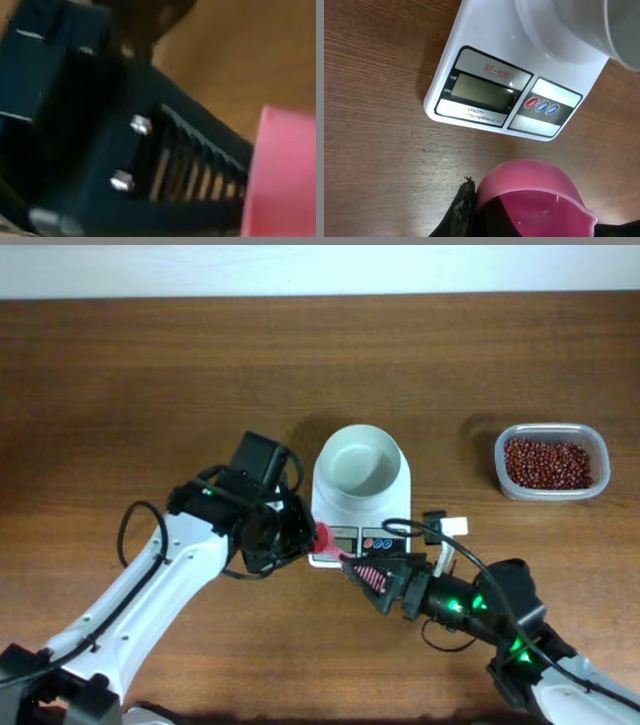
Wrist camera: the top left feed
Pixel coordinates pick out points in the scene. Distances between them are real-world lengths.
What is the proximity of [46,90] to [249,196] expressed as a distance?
0.216 feet

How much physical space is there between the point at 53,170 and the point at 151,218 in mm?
35

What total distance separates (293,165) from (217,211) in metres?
0.034

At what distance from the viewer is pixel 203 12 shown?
0.772 meters

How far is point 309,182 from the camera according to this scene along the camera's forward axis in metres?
0.133

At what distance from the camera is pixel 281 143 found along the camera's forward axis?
0.444ft

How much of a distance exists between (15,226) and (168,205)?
52mm

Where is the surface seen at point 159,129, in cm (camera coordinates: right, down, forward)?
(0.1, 0.4, 16.8)

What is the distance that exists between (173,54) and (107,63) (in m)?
0.725

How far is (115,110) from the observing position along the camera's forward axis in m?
0.162

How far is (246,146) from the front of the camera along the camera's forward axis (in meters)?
0.164

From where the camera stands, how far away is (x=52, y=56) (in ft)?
0.471

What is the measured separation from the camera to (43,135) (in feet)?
0.471

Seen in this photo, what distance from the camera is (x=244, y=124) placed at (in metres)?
0.474

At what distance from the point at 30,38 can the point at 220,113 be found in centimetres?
42.1

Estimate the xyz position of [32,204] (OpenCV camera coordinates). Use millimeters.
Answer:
(-39, 27, 149)

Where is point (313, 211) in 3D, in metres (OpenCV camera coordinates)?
(0.046, 0.027, 0.134)

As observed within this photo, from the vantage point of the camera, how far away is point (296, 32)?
0.443 m
